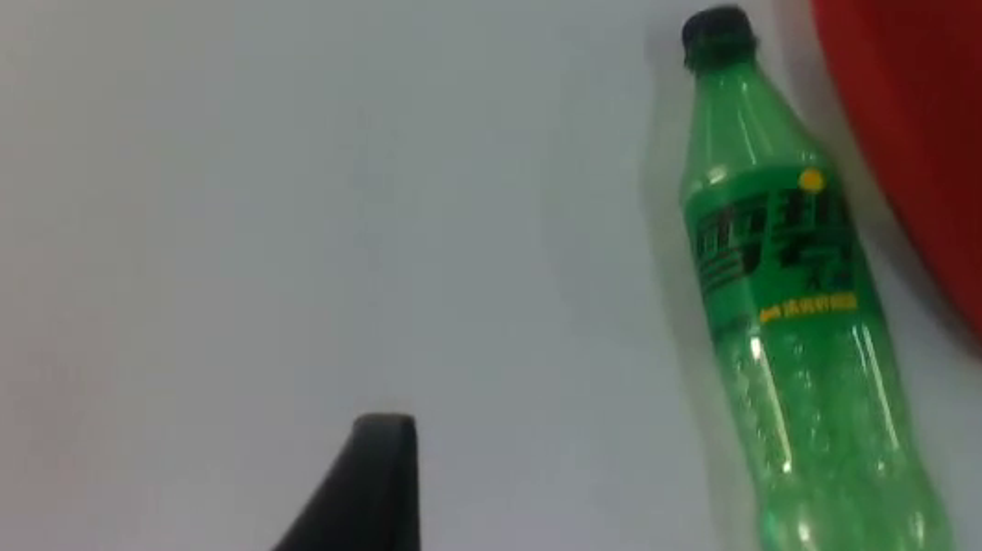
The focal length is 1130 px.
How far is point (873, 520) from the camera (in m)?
0.39
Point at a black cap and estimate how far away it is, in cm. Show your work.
Pixel: (714, 37)
Edges: (685, 47), (750, 26)
Apparent size = √((750 − 685)² + (47 − 26)²) = 68 px
True size ≈ 2.8 cm
Distance = focal length × true size ÷ apparent size = 1130 × 2.8 ÷ 68 = 46.5 cm
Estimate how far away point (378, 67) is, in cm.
51.3
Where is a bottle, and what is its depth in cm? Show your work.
Pixel: (855, 529)
Edges: (713, 341), (874, 291)
Apparent size = √((874 − 713)² + (341 − 291)²) = 169 px
True size ≈ 6.1 cm
Distance = focal length × true size ÷ apparent size = 1130 × 6.1 ÷ 169 = 40.8 cm
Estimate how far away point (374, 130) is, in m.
0.50
